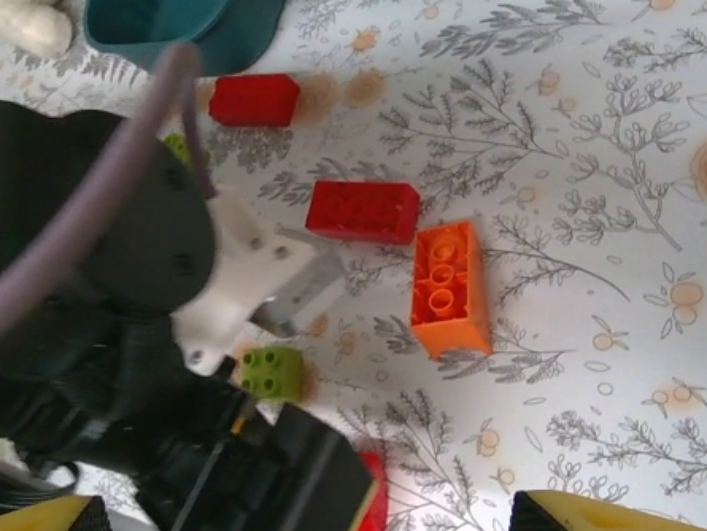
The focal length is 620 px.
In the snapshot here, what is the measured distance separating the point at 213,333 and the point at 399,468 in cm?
15.3

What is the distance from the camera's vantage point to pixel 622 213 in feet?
1.064

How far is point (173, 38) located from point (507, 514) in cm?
44.9

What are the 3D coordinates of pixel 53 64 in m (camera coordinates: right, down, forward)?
(-0.307, -0.206, 0.615)

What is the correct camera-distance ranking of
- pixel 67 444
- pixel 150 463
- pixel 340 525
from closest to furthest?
pixel 67 444 → pixel 150 463 → pixel 340 525

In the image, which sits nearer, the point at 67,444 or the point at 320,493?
the point at 67,444

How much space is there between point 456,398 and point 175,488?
16.6 cm

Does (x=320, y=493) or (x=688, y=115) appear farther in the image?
(x=688, y=115)

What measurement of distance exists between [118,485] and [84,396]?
11.12 inches

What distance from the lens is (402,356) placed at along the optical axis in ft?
1.165

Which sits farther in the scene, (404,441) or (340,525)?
(404,441)

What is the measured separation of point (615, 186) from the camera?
1.082ft

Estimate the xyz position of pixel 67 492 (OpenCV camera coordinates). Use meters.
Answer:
(-0.216, 0.172, 0.446)

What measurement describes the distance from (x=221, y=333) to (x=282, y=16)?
1.060ft

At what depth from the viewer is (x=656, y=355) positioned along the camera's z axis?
0.299 m

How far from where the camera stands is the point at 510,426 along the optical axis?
31.8 centimetres

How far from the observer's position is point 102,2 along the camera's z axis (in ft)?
1.616

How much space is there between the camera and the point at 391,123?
404mm

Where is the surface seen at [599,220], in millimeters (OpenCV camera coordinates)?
(125, -23, 329)

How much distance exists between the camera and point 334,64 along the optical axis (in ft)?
1.445

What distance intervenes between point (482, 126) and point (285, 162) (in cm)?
13.8

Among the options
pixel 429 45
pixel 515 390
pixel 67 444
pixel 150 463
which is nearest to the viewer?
pixel 67 444

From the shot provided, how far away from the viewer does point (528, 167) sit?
0.354 metres
